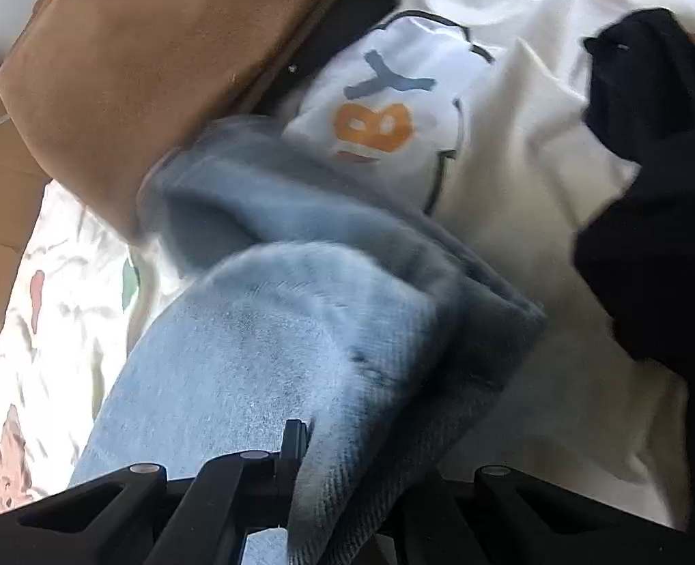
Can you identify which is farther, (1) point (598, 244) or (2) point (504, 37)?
(2) point (504, 37)

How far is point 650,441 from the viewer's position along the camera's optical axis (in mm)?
143

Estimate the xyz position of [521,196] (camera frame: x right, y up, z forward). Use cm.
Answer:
(7.1, 3.6, 19.6)

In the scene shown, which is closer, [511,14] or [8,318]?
[511,14]

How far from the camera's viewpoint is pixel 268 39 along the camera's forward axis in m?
0.253

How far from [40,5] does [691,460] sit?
573 mm

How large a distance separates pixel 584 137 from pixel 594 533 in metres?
0.170

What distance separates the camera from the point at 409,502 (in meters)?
0.080

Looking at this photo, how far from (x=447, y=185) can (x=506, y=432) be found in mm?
107

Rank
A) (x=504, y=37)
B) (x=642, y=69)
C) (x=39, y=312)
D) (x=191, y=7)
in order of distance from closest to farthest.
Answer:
(x=642, y=69) → (x=504, y=37) → (x=191, y=7) → (x=39, y=312)

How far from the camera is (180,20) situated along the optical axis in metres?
0.261

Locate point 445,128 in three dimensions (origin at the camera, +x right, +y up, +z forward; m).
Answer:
(0.046, 0.072, 0.227)

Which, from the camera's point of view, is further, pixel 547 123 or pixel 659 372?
pixel 547 123

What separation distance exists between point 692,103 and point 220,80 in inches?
9.09

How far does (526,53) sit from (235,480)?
0.205 metres

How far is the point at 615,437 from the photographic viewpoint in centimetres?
15.1

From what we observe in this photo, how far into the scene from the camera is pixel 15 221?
1.897ft

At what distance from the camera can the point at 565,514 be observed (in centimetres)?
7.2

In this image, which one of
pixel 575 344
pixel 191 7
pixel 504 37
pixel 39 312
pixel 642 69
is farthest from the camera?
pixel 39 312

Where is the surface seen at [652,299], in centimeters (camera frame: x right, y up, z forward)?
(8.9, -0.4, 12.9)

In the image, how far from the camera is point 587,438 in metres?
0.158

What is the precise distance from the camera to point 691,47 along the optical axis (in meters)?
0.130

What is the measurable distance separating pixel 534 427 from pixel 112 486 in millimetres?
145
